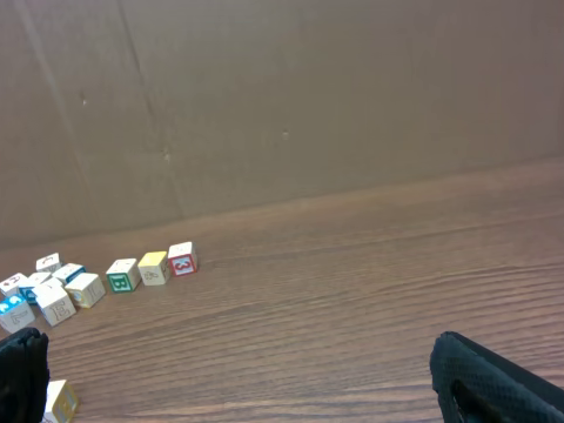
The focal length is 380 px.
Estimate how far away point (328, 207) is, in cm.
58.1
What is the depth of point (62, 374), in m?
0.369
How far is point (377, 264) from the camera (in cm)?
42.6
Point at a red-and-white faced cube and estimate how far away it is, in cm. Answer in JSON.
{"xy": [183, 259], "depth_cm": 48.0}
